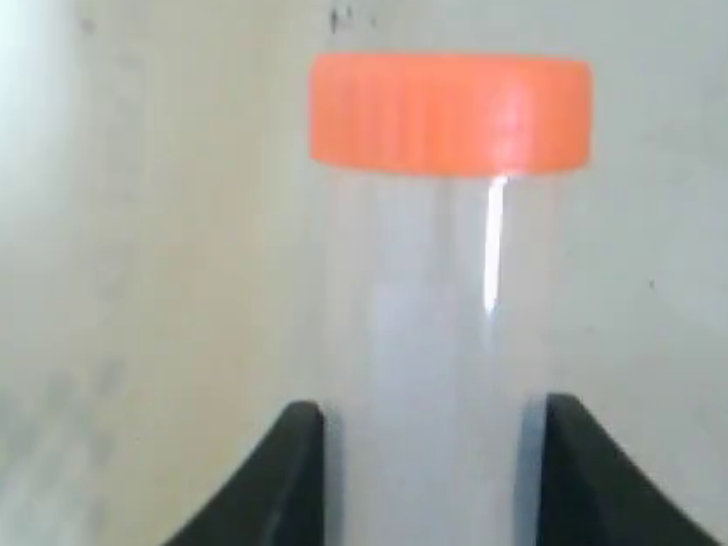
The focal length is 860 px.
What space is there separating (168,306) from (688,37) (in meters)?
0.134

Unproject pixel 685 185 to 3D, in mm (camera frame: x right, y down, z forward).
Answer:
(67, -18, 175)

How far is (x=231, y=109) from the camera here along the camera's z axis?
203 millimetres

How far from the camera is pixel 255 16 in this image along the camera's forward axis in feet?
0.651

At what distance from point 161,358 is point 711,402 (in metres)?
0.127

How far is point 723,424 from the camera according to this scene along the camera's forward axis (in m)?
0.179

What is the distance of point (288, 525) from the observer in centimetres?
8.8

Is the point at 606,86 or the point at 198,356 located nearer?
the point at 606,86

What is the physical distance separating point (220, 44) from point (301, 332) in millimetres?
70

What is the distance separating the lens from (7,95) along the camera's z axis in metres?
0.220

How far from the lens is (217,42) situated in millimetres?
202

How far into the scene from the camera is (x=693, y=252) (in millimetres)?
177

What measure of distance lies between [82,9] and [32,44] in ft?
0.053

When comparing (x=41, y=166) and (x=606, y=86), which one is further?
(x=41, y=166)

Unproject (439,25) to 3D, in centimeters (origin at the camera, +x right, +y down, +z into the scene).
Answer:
(1.6, -5.4, 18.5)

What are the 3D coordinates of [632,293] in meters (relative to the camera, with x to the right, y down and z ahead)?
(0.058, 0.005, 0.181)

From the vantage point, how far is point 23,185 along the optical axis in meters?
0.221

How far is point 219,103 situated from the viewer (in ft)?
0.668

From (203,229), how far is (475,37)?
0.078 m

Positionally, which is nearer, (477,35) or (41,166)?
(477,35)
